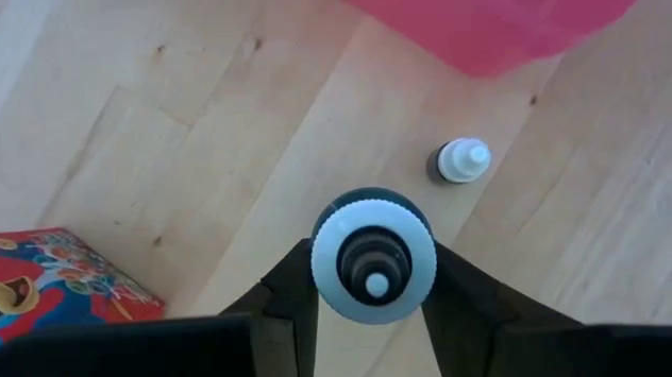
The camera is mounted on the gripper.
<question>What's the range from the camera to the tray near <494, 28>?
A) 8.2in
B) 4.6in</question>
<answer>B) 4.6in</answer>
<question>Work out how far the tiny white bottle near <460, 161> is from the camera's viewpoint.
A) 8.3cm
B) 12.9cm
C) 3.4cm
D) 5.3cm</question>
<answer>B) 12.9cm</answer>
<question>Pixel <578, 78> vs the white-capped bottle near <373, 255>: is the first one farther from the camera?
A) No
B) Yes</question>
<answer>B) Yes</answer>
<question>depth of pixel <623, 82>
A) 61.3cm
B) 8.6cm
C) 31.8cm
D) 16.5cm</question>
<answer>D) 16.5cm</answer>
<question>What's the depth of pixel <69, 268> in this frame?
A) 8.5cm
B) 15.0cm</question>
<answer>B) 15.0cm</answer>
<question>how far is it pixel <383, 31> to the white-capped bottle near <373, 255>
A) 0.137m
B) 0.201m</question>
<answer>A) 0.137m</answer>
